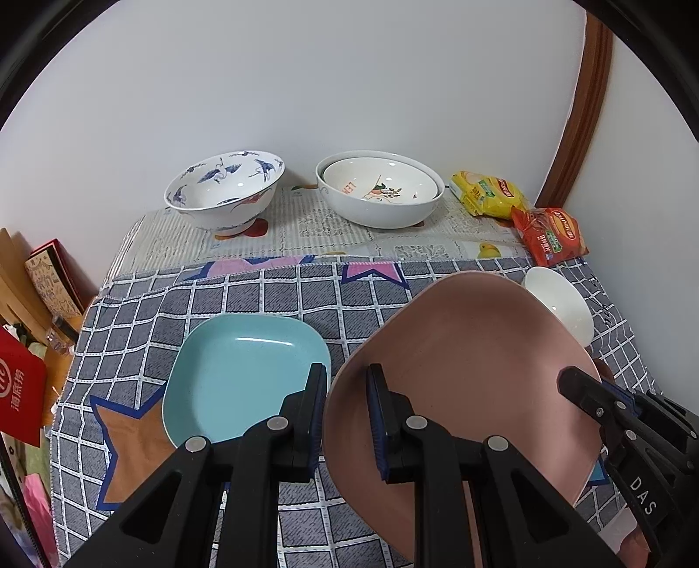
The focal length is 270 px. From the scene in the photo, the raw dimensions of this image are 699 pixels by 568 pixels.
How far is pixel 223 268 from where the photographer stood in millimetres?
301

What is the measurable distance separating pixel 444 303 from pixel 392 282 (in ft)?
0.59

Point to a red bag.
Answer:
(22, 393)

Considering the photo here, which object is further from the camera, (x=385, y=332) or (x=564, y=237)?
(x=564, y=237)

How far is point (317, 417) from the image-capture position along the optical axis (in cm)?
8.5

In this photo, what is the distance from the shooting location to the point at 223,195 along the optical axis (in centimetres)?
39.0

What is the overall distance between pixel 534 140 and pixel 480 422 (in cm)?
66.7

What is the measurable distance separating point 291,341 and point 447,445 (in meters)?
0.19

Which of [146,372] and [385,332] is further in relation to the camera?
[146,372]

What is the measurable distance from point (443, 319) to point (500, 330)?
40mm

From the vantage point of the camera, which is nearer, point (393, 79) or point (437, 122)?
point (393, 79)

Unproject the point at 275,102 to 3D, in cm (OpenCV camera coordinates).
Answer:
(-11.2, -32.6, 33.3)

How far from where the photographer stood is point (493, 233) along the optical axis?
41.5 cm

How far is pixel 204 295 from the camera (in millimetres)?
276

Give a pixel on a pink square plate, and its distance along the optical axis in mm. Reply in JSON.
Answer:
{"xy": [472, 380], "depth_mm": 136}

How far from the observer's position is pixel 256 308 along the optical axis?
0.28 meters

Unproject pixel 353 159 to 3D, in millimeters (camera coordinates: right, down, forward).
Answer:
(14, -250, 418)

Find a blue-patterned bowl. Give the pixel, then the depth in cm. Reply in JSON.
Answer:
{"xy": [225, 187], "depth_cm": 39.0}

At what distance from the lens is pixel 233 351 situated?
0.24m

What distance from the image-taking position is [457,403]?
13.1 centimetres

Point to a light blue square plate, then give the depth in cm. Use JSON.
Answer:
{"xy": [245, 376], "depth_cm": 22.7}
